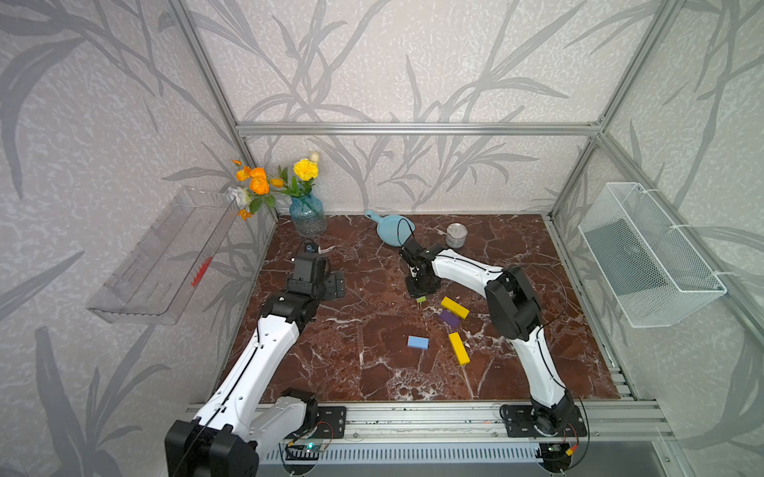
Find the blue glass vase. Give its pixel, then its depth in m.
(308, 214), 1.074 m
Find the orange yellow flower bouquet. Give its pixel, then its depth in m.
(262, 189), 0.809 m
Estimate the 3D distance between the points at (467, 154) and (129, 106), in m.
0.929
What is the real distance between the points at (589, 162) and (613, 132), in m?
0.122
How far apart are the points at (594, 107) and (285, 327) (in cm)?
108.1
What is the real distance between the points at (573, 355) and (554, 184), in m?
0.652
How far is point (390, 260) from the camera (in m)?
1.091
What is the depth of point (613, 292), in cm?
77.1
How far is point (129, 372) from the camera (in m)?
0.620
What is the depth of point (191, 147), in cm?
79.3
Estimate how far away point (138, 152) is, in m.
0.636
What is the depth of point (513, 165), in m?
1.106
